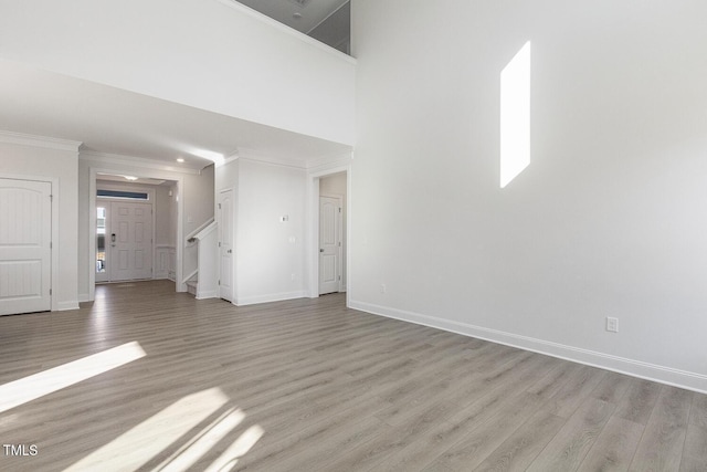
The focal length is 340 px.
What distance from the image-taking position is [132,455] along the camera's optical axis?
1900 millimetres

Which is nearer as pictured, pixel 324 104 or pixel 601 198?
pixel 601 198

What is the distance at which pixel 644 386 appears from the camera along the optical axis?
2.88 metres

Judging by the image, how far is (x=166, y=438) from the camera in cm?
207

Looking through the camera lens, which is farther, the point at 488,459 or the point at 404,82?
the point at 404,82

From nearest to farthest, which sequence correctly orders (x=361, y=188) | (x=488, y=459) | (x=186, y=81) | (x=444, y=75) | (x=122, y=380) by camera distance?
(x=488, y=459) < (x=122, y=380) < (x=186, y=81) < (x=444, y=75) < (x=361, y=188)

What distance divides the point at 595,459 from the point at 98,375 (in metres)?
3.74

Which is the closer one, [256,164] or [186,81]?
[186,81]

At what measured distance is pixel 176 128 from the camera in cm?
475

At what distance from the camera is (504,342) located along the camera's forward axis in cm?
395

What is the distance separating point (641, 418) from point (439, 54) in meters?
4.42

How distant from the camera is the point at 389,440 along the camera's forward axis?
2062mm

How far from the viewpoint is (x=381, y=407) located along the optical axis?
2463mm

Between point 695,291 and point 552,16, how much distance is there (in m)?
2.94

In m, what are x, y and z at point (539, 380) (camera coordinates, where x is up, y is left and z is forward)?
(-1.25, -1.61, 2.96)

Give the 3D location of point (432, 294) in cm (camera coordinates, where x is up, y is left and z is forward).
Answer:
(-80, -108, 470)

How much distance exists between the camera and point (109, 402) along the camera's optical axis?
8.23 ft

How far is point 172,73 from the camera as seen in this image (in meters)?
3.74

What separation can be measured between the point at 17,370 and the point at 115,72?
2924mm

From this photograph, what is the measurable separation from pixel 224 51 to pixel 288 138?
142 cm

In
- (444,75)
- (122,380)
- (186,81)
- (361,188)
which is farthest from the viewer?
(361,188)

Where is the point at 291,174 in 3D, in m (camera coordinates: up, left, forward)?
(1.20, 1.21, 6.63)

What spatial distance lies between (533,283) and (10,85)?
576cm
